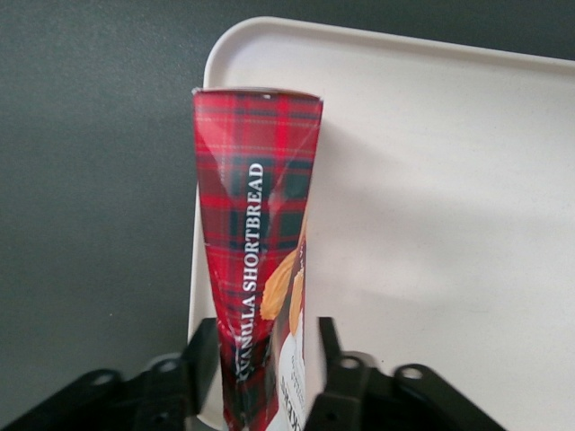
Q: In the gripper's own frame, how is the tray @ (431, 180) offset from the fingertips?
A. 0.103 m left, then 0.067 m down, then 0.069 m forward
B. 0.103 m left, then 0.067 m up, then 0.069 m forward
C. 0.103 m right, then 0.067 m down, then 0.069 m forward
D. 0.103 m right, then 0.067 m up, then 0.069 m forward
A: D
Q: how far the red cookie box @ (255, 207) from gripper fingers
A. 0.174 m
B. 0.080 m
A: B
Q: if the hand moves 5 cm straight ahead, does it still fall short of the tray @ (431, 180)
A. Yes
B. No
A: A
